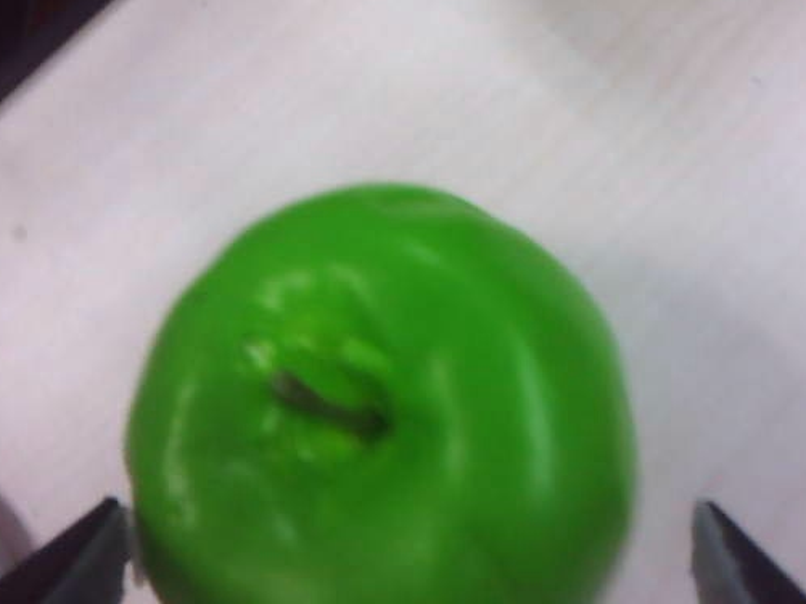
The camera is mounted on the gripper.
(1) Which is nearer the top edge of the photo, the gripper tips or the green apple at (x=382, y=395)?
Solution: The green apple at (x=382, y=395).
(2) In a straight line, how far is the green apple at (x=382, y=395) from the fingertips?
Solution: Approximately 1.5 centimeters.
